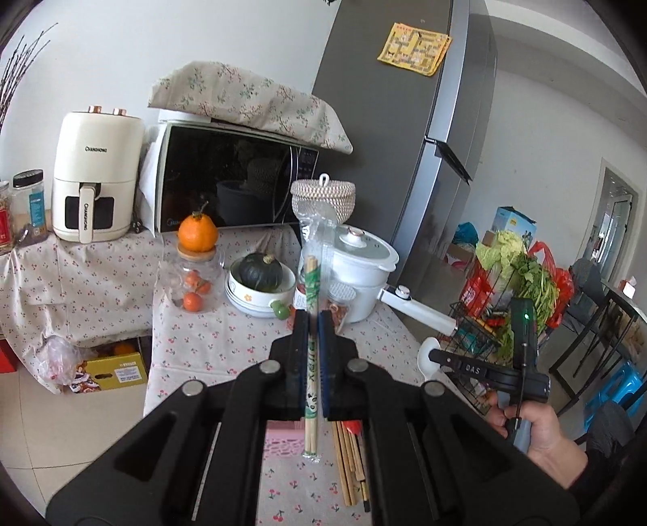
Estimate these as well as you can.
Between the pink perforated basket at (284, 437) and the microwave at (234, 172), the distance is 0.547 m.
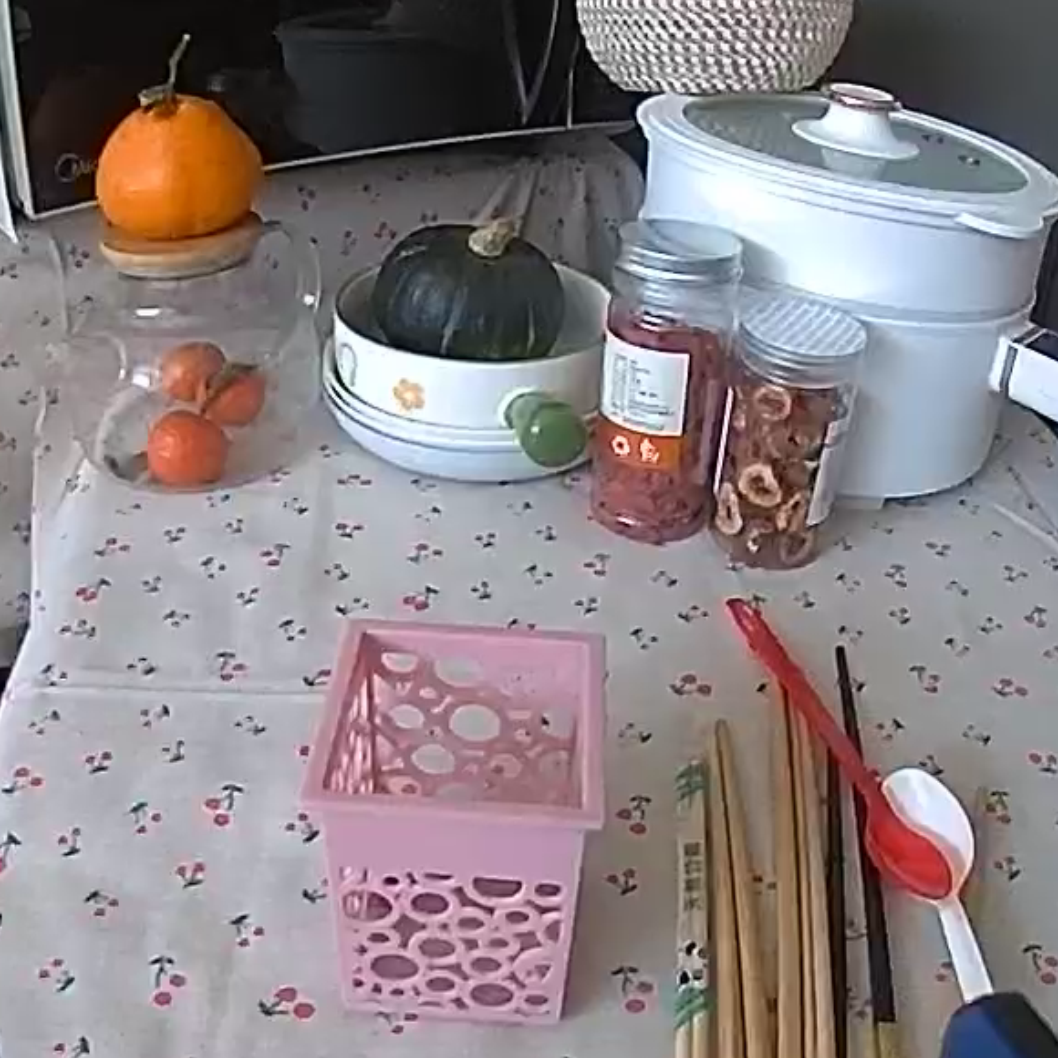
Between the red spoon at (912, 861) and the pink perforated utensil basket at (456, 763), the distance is 0.165 m.
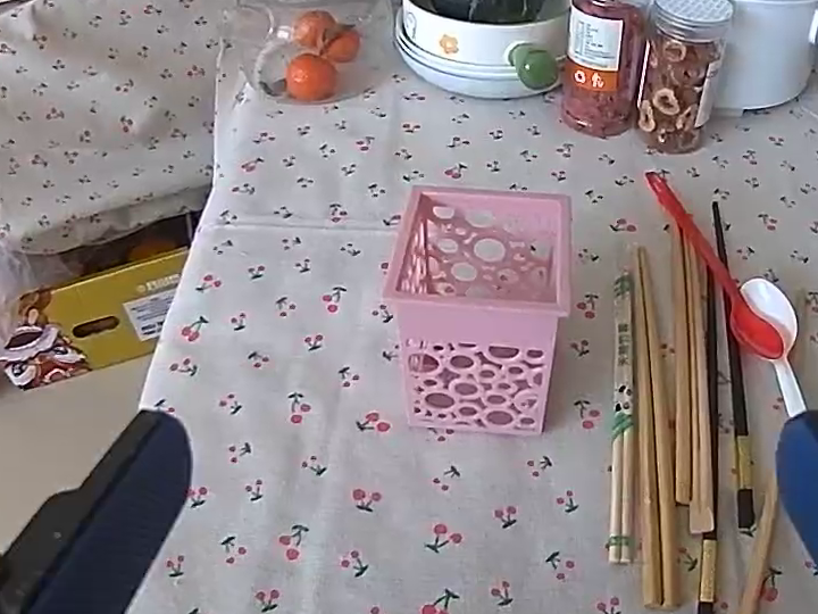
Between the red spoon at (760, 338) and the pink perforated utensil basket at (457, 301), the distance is 0.195 m.
